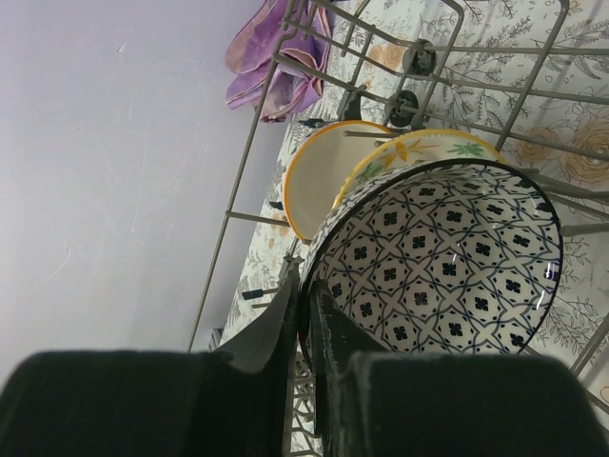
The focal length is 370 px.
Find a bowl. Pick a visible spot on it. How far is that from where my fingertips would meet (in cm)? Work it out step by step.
Where the fingertips would meet: at (306, 279), depth ≈ 14.9 cm
Bowl: at (326, 157), depth ≈ 28.4 cm
Ahead = object depth - fingertip depth = 28.4 - 14.9 = 13.5 cm
Right of the fingertips ≈ 1.5 cm
Down from the fingertips ≈ -7.6 cm
Distance = √(ahead² + right² + down²) = √(13.5² + 1.5² + (-7.6)²) = 15.6 cm
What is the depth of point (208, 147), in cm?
67.9
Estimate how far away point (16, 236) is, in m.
0.627
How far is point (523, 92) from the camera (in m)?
0.245
